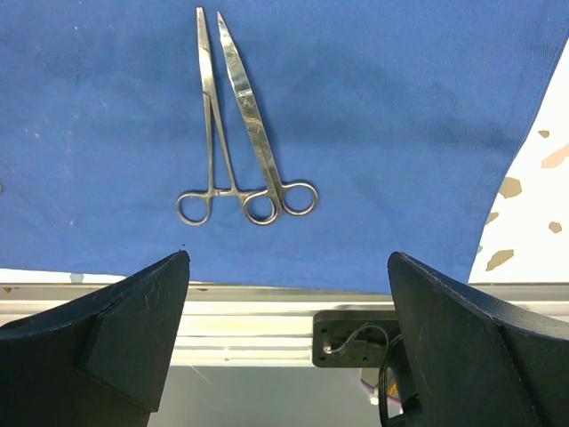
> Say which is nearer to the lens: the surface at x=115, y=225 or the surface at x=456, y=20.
The surface at x=456, y=20
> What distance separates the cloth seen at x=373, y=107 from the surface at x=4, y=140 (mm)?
Roughly 240 mm
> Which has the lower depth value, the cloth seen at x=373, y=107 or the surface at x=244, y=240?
The cloth seen at x=373, y=107
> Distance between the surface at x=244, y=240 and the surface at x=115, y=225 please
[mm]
Roughly 98 mm
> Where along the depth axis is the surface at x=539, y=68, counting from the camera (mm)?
Roughly 196 mm
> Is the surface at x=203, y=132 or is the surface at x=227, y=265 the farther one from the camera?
The surface at x=227, y=265
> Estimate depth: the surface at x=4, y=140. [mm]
Roughly 228 mm
